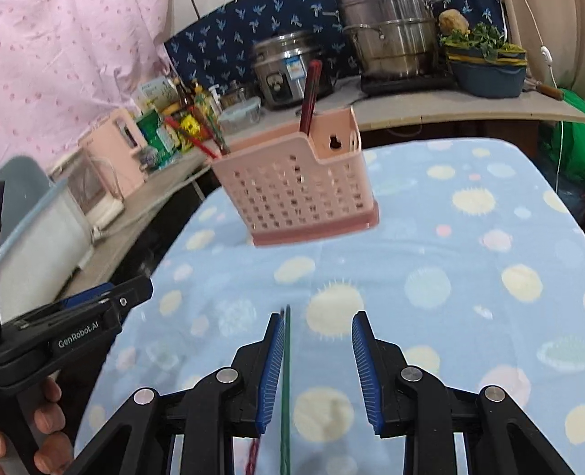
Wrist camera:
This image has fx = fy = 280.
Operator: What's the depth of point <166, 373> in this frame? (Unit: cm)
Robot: 28.8 cm
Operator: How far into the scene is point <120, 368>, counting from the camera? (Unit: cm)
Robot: 32.1 cm
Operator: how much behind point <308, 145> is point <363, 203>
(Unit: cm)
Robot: 4.4 cm
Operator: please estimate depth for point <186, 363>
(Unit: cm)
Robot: 29.2 cm
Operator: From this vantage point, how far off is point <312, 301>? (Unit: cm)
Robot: 29.6 cm
